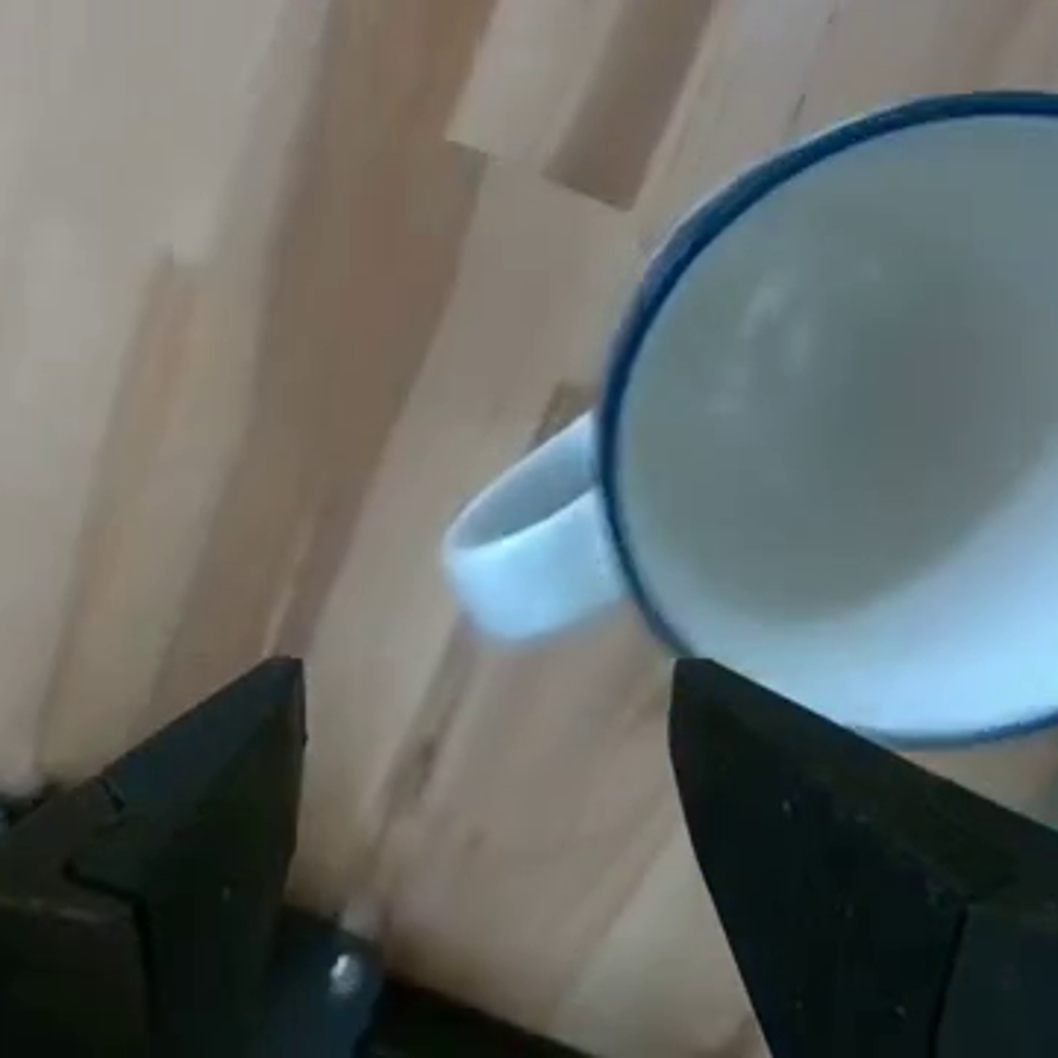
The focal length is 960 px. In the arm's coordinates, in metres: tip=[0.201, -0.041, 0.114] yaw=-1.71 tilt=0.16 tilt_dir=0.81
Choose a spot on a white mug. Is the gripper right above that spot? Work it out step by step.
White mug: at (927, 480)
Spot straight below the gripper: (513, 600)
Offset right in the image ≈ 0.057 m
Offset up in the image ≈ 0.020 m
Image right, in the arm's axes = (cos(yaw), sin(yaw)) = (cos(-1.71), sin(-1.71)) = (-0.139, -0.990)
Image up, in the arm's axes = (-sin(yaw), cos(yaw)) = (0.990, -0.139)
Move = offset right × image right + offset up × image up = 0.057 × (-0.139, -0.990) + 0.020 × (0.990, -0.139) = (0.012, -0.059) m
Goal = tip + move = (0.201, -0.041) + (0.012, -0.059) = (0.213, -0.100) m
Distance to move = √(0.012² + (-0.059)²) = 0.060 m
Lined up (within 0.02 m)? 0.060 ≥ 0.02, so no
